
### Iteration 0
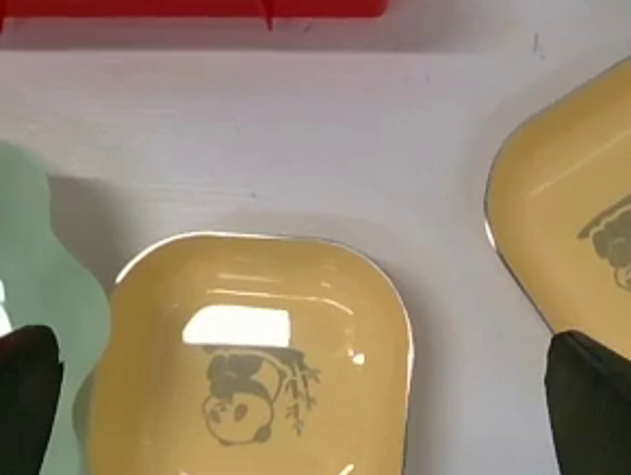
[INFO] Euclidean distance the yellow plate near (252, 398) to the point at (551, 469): 14 centimetres.
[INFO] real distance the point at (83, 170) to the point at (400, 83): 17 centimetres.
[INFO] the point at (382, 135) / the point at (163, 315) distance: 14 centimetres.

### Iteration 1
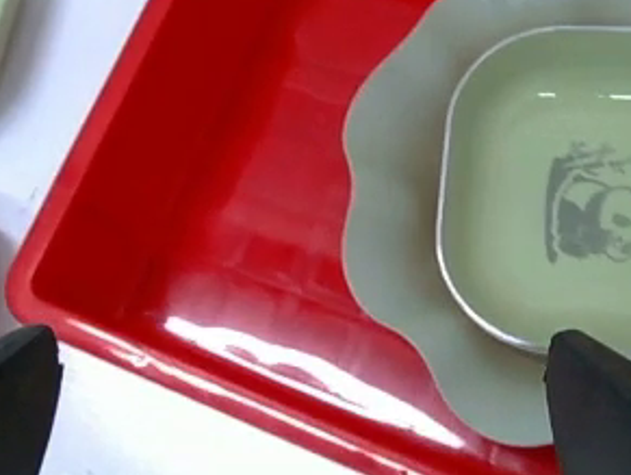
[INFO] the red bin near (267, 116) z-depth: 45 centimetres.
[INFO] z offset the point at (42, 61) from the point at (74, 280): 10 centimetres.
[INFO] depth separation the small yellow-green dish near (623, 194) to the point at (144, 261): 7 centimetres.
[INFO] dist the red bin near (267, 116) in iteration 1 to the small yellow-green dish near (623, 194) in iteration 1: 19 centimetres.
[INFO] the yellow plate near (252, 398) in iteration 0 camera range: 41 centimetres.
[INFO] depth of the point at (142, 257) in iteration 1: 43 centimetres.
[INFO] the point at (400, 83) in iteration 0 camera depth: 43 centimetres.
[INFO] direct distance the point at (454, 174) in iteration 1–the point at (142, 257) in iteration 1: 17 centimetres.
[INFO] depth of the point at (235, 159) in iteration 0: 43 centimetres.
